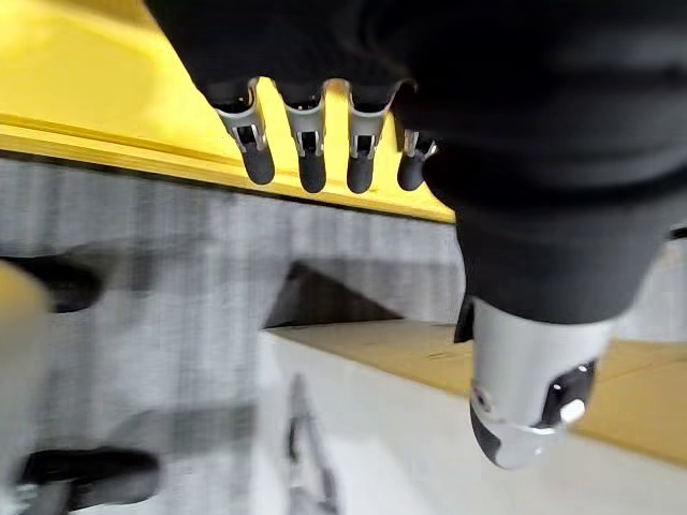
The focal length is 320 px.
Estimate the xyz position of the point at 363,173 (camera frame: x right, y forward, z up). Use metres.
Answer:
(0.005, 0.169, 0.048)

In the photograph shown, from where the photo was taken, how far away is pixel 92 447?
0.470 meters

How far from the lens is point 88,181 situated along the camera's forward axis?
0.509m

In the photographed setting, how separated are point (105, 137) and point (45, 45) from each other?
0.308ft

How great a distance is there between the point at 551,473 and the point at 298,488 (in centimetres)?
34.5

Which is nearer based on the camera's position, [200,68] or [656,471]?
[200,68]

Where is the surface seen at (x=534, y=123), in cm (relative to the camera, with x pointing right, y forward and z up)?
(2.6, 4.8, 2.1)

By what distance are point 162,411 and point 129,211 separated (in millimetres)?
323

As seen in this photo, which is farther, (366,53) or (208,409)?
(208,409)

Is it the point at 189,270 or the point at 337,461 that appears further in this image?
the point at 189,270

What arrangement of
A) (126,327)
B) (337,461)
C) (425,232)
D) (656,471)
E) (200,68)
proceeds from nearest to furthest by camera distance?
1. (200,68)
2. (656,471)
3. (337,461)
4. (126,327)
5. (425,232)

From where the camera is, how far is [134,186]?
53.7 centimetres

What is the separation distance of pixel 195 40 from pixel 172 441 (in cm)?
60.8

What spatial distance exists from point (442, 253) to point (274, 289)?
1.448 ft

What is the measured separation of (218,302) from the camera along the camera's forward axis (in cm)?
57.6

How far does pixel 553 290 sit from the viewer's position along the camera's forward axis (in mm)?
66

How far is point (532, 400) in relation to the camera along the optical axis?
0.086 meters

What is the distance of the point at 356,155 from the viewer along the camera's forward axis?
0.158 metres

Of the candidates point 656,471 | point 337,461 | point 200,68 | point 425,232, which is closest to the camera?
point 200,68

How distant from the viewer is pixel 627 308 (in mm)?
69

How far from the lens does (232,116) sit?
119 millimetres

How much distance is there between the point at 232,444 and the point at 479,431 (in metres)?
0.574

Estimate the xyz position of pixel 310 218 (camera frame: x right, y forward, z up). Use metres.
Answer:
(-0.088, 0.672, 0.098)
